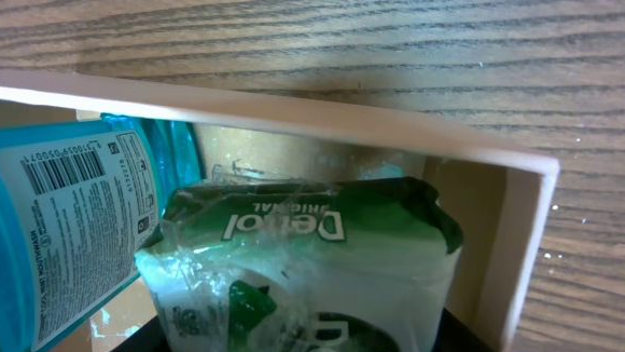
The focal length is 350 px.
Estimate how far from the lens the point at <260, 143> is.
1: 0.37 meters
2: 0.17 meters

2

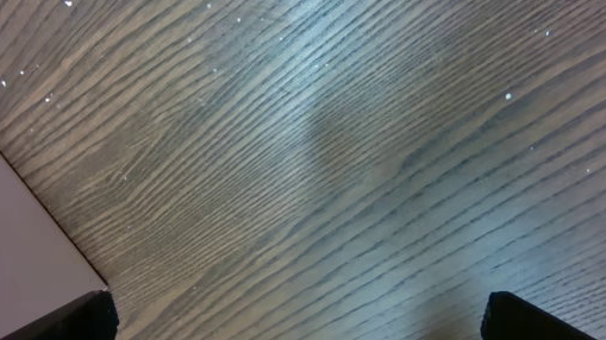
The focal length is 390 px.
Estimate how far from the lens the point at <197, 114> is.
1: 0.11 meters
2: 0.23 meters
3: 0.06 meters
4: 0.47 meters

2

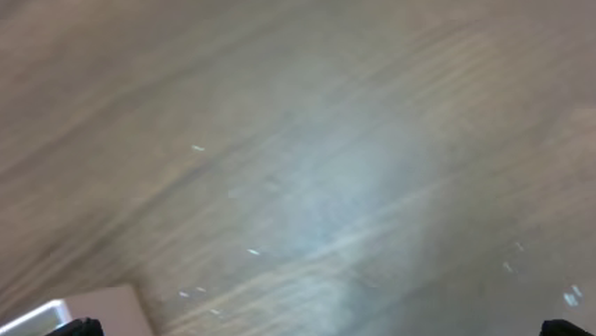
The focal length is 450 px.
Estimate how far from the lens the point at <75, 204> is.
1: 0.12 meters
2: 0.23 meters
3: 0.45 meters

3

